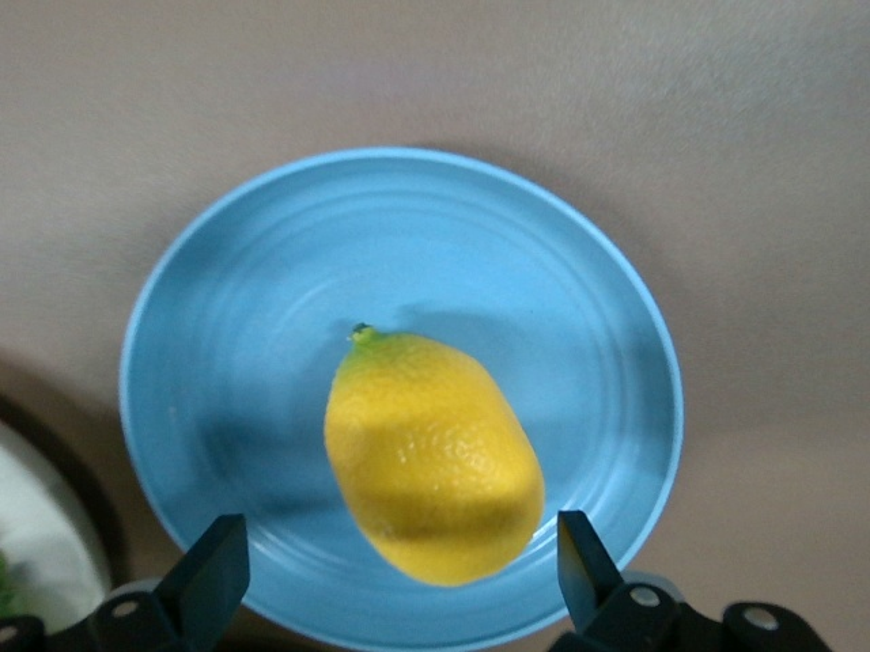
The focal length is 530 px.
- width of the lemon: 59 millimeters.
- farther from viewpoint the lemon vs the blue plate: The blue plate.
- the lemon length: 91 millimeters.
